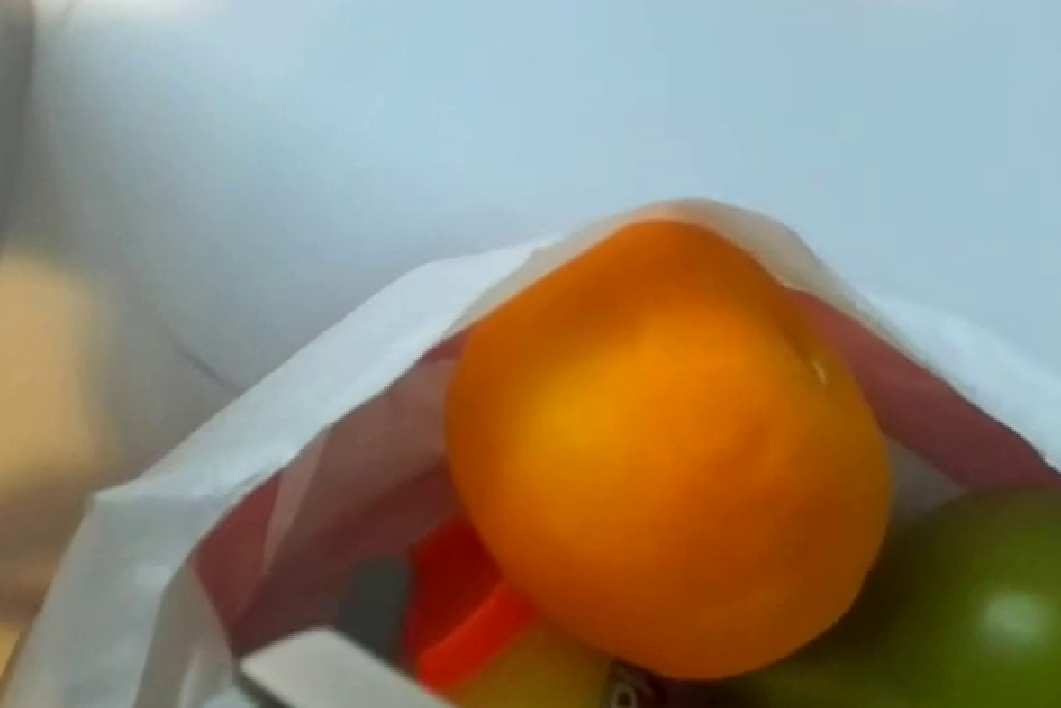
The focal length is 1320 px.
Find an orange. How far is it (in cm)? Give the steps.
Location: (669, 454)
Edges: (552, 273), (788, 650)
Apparent size = sqrt((788 - 552)**2 + (650 - 273)**2) = 445 px
Actual size ~ 6.7 cm
Depth = focal length * actual size / apparent size = 1320 * 6.7 / 445 = 19.9 cm
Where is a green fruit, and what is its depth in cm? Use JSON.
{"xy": [957, 676], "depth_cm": 22.1}
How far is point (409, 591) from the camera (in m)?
0.144
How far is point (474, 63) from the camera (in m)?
0.255
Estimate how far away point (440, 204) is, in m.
0.259
